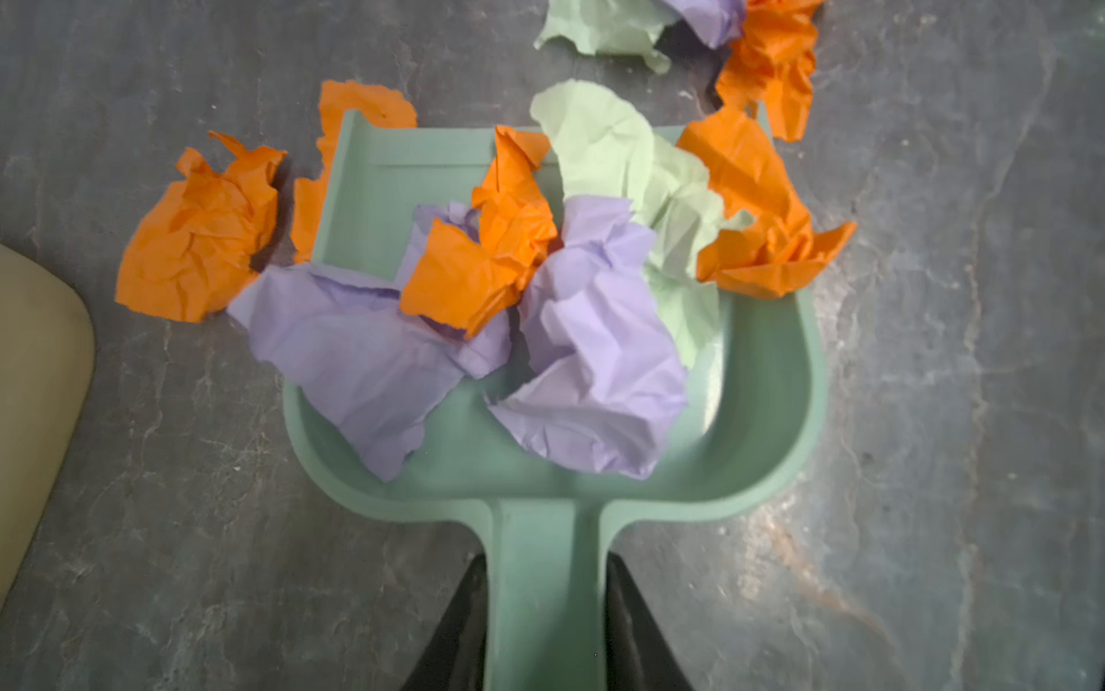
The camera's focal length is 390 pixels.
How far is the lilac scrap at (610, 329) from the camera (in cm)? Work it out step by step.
Real span: about 6.2 cm
Opposite edges: (568, 467), (643, 227)
Span in pixels = sqrt((643 - 568)^2 + (467 - 227)^2) = 251 px
Depth = focal length * real span / span in pixels = 390 * 6.2 / 251 = 9.6 cm
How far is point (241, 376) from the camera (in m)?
0.160
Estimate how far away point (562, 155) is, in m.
0.110
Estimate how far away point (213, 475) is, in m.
0.156
